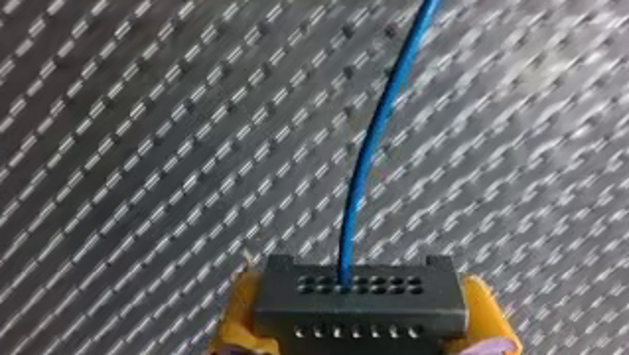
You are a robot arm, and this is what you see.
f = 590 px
the bench @ 79,154 ↔ the spot at pixel 105,346 distance: 13cm
Euclidean the spot at pixel 420,150–the spot at pixel 387,194: 3cm
estimated 3D distance, the spot at pixel 223,277 to the spot at pixel 263,60: 13cm
distance from camera to the spot at pixel 387,194: 32cm
the bench @ 79,154 camera distance: 32cm
the spot at pixel 105,346 depth estimate: 38cm
sensor-to-spot at pixel 223,277 distance: 35cm
